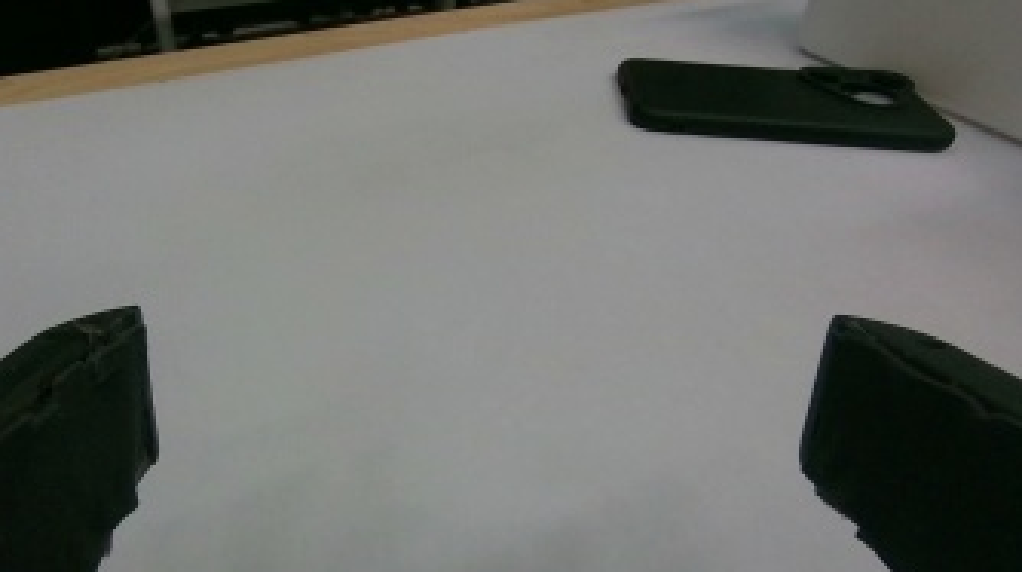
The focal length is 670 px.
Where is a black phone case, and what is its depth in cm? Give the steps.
Position in the image: (842, 105)
Endpoints: (624, 91), (938, 113)
Size in pixels = sqrt((938 - 624)**2 + (113 - 91)**2) = 315 px
True size ~ 16.4 cm
Distance from the camera = focal length * true size / size in pixels = 670 * 16.4 / 315 = 34.9 cm
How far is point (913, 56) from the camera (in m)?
0.373
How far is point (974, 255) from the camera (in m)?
0.271
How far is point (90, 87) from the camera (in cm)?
40.0
